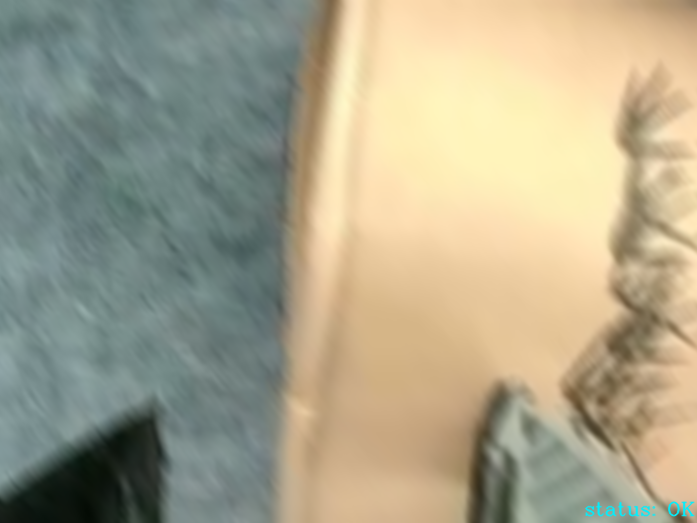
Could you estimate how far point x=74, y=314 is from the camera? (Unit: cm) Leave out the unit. 15
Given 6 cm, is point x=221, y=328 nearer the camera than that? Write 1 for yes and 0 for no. 0
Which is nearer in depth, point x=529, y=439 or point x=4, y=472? point x=529, y=439
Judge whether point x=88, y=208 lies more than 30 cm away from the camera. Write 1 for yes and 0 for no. 0
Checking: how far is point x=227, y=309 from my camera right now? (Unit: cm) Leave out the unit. 15
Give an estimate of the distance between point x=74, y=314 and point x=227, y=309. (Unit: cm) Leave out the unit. 2
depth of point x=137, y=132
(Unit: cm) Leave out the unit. 14
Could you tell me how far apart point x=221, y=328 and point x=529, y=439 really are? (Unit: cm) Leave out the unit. 4
